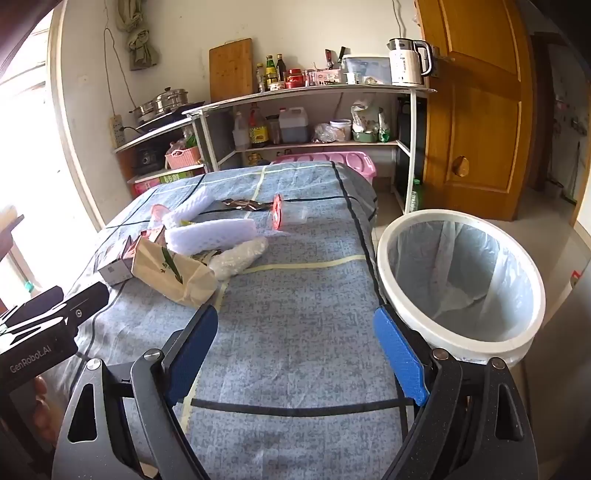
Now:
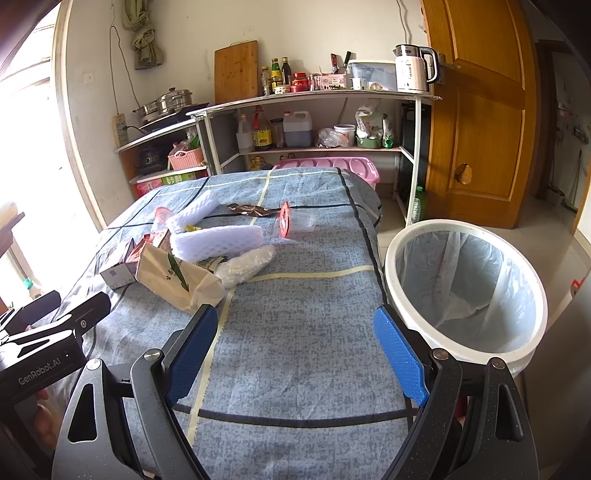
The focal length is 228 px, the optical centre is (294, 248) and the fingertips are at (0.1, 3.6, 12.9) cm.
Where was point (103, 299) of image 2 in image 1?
[100, 289]
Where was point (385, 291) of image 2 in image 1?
[377, 280]
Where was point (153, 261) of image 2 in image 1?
[147, 255]
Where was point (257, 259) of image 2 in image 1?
[249, 251]
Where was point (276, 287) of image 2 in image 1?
[268, 278]
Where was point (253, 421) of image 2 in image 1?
[244, 409]
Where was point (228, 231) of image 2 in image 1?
[221, 225]
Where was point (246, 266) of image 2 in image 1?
[239, 258]
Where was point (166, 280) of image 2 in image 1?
[160, 273]
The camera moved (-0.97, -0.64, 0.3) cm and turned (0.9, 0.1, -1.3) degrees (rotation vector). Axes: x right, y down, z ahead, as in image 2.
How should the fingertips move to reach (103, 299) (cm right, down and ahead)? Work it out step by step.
Match in image 1: (100, 289)
Lens distortion: too large to triangulate
Estimated depth ~ 12.1 cm
Right of the camera ~ -14.0 cm
Down from the camera ~ 3.8 cm
From the fingertips = (right, down, depth) - fingertips = (-14.0, 3.8, 12.1) - (0.1, 3.6, 12.9) = (-14.1, 0.2, -0.8) cm
Between the fingers? no
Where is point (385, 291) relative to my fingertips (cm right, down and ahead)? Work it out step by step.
Match in image 1: (377, 280)
Lens distortion: small
With the camera's turn undone = (377, 280) rotated by (-0.9, -0.1, 1.3) degrees = (376, 286)
Shift in x = 376 - 385 = -9 px, too small to triangulate
Estimated depth ~ 21.9 cm
Right of the camera ~ 9.5 cm
Down from the camera ~ 4.5 cm
From the fingertips = (right, down, depth) - fingertips = (9.5, 4.5, 21.9) - (0.1, 3.6, 12.9) = (9.4, 0.9, 9.0) cm
Between the fingers? no
